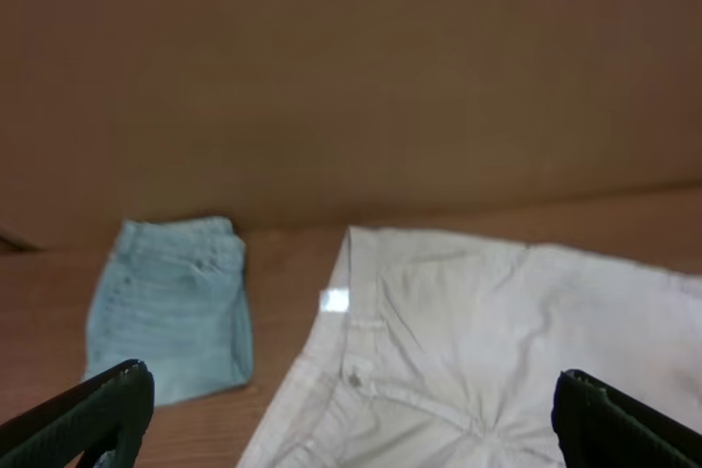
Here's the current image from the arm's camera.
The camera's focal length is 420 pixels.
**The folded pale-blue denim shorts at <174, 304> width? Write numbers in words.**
two hundred twenty-four millimetres

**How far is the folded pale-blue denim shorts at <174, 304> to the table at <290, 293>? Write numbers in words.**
one hundred sixty-seven millimetres

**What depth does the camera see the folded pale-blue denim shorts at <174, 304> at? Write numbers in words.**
six hundred ten millimetres

